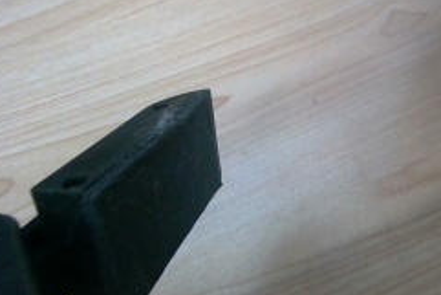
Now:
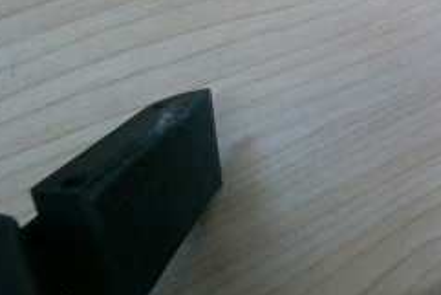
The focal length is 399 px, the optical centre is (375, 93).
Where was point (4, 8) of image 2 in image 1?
out of view
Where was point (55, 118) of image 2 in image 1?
out of view
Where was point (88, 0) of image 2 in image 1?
out of view
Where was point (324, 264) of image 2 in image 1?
out of view
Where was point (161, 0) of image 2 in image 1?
out of view
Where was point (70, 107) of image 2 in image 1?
out of view
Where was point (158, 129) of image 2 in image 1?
on the gripper
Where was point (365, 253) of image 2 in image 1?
out of view
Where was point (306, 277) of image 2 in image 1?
out of view
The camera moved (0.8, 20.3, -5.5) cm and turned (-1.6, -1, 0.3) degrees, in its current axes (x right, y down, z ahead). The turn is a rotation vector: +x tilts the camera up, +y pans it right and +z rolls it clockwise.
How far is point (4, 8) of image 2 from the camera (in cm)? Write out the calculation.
Match in image 1: out of view, so can't triangulate
Estimated depth ~ 11.6 cm
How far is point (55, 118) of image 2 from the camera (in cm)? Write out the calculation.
Match in image 1: out of view, so can't triangulate
Estimated depth ~ 10.2 cm
